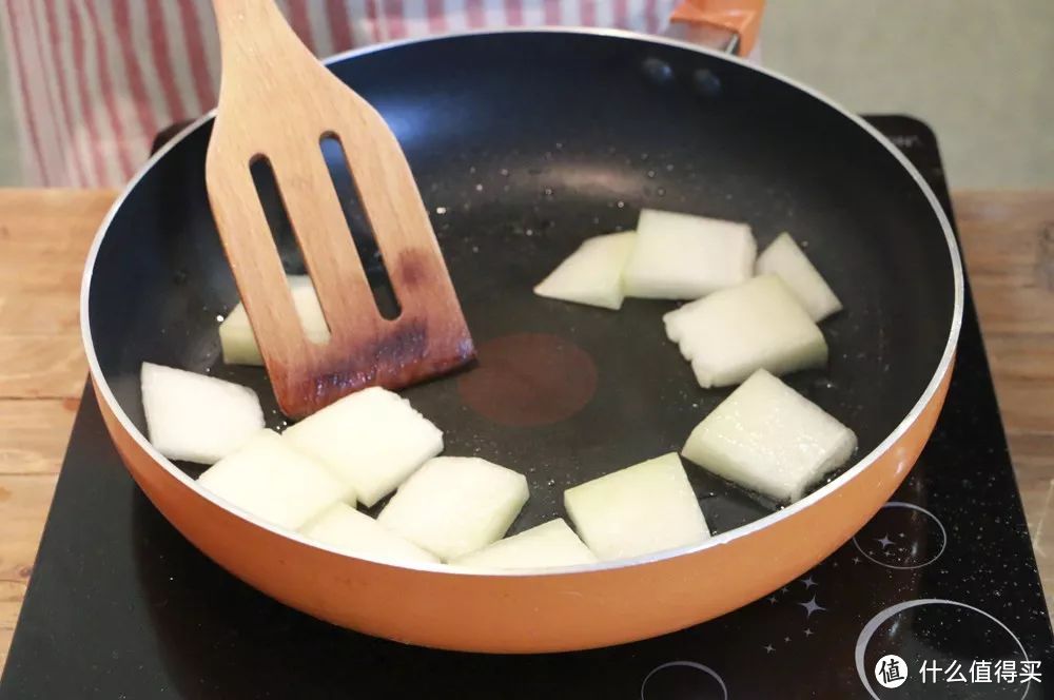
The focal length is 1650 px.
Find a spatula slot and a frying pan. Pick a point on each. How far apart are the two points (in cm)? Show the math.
Spatula slot: pixel (280, 230), depth ≈ 58.8 cm
Frying pan: pixel (557, 358), depth ≈ 54.9 cm
Difference in the image plane ≈ 10.8 cm
Depth difference = 58.8 − 54.9 = 3.9 cm
Straight-line distance = √(difference in the image plane² + depth difference²) = √(10.8² + 3.9²) = 11.5 cm
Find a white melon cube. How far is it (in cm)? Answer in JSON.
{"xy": [769, 440], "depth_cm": 50.0}
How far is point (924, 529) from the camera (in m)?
0.485
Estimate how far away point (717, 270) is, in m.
0.568
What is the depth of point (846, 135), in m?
0.570
